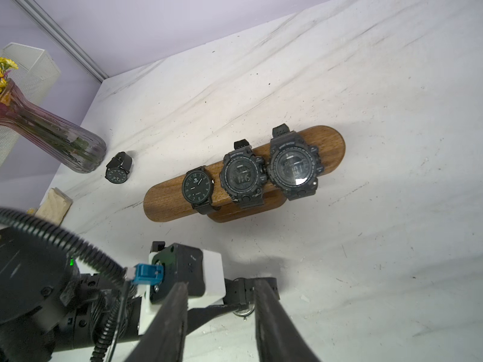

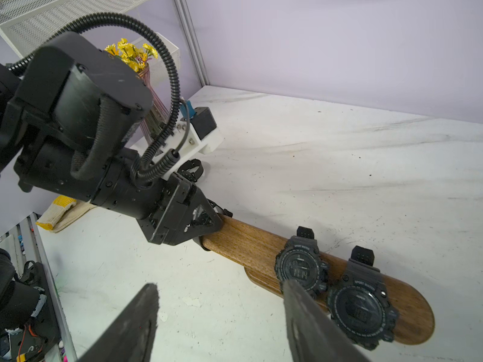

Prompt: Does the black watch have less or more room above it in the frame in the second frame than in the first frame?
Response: More.

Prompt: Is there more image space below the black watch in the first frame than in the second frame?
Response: Yes.

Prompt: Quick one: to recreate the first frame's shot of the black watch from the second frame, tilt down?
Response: Yes.

